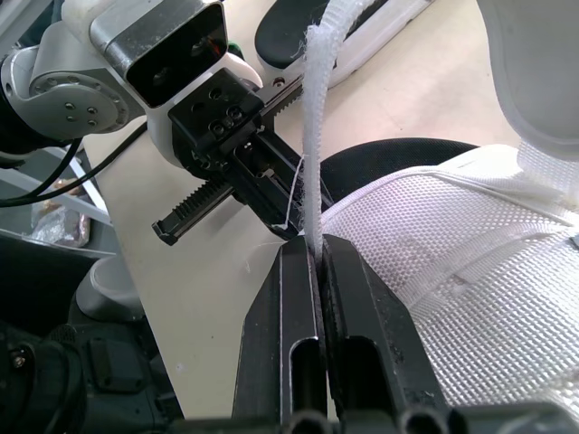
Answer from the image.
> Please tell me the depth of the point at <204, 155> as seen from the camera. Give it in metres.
0.149
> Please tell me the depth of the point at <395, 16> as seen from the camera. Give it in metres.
0.207
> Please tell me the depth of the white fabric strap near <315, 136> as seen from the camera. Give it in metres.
0.077
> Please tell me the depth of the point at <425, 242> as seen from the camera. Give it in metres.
0.101
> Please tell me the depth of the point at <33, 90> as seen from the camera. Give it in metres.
0.193
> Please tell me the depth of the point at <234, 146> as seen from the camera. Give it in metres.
0.154
